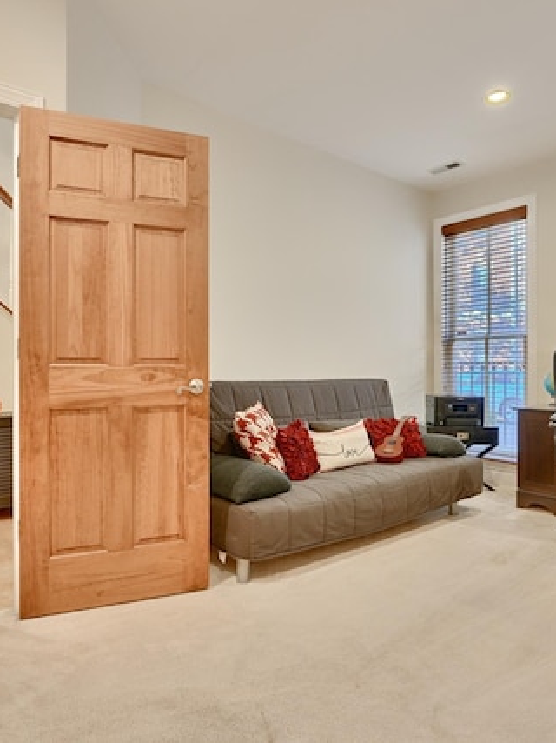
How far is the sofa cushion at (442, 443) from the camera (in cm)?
383.8
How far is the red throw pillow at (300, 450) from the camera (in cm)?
323.6
